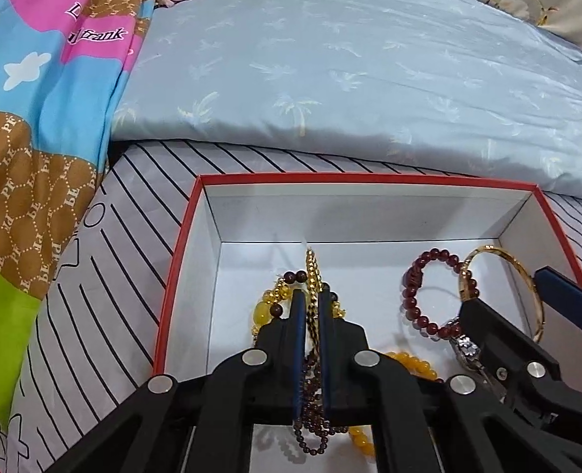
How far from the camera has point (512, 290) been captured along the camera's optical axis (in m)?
0.188

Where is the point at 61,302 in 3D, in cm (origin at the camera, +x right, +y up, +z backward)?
(-17.3, -5.2, -18.0)

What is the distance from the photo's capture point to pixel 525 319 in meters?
0.173

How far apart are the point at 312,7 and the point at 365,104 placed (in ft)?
1.184

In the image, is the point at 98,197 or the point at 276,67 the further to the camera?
the point at 276,67

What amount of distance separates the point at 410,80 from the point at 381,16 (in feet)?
0.915

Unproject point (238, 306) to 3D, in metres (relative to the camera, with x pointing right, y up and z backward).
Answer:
(-0.033, -0.044, -0.188)

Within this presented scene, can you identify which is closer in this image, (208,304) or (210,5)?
(208,304)

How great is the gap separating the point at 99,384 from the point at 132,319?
0.051 meters

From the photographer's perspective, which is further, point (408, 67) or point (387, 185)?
point (408, 67)

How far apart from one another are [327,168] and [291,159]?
32 millimetres

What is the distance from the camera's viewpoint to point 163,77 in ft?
0.941

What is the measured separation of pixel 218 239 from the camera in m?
0.206

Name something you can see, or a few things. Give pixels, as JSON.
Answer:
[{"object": "chain", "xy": [312, 273]}]

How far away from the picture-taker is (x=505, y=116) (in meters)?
0.265

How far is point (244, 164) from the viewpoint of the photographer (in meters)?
0.257

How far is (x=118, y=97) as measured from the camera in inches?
10.40

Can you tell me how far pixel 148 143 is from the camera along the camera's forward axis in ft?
0.911
